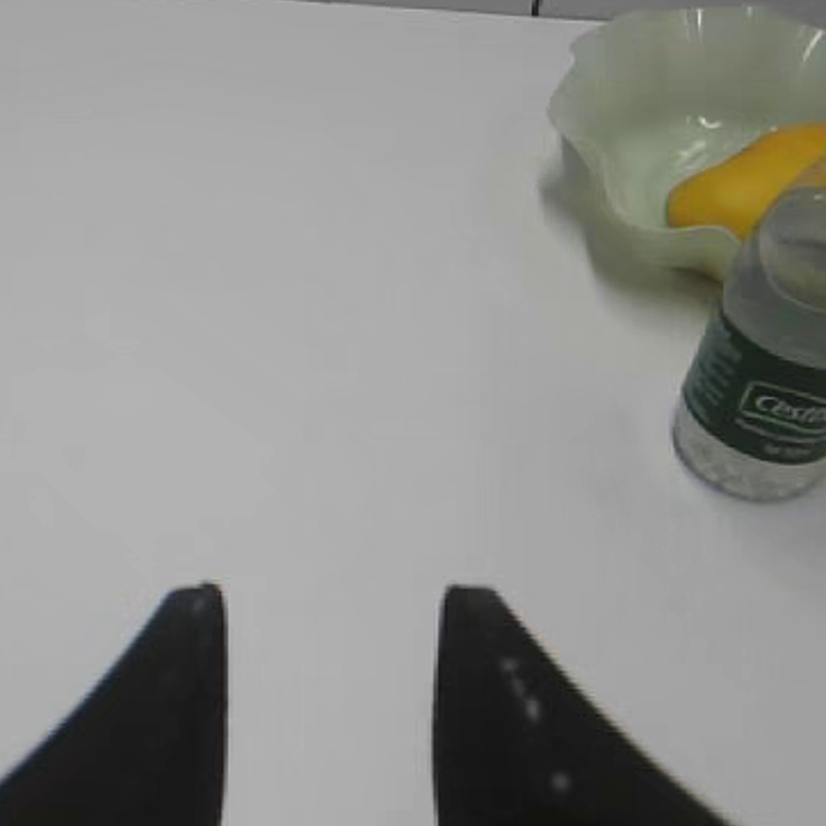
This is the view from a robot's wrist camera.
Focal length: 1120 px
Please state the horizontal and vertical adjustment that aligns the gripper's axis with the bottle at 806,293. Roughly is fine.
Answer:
Right 164 millimetres / down 40 millimetres
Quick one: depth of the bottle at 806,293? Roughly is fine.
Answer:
About 378 millimetres
